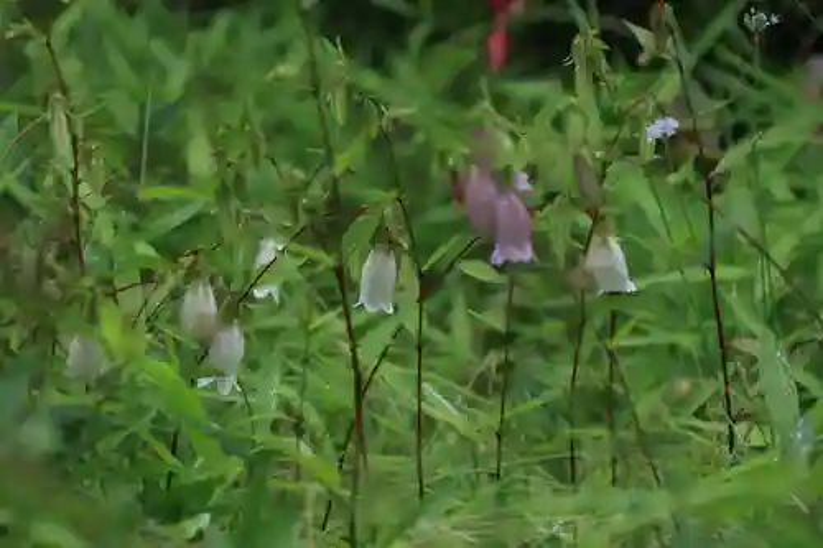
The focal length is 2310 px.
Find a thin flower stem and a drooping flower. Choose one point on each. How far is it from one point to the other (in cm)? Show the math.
Thin flower stem: pixel (339, 287), depth ~ 154.1 cm
Drooping flower: pixel (512, 231), depth ~ 160.9 cm
Difference across the image ~ 12.4 cm
Depth difference = 160.9 - 154.1 = 6.8 cm
Total distance = sqrt(difference across the image**2 + depth difference**2) = sqrt(12.4**2 + 6.8**2) = 14.1 cm
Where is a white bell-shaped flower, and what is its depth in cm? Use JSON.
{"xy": [379, 280], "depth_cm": 155.1}
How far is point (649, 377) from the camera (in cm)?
188.9
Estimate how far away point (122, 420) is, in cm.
157.5
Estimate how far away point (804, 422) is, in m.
1.505
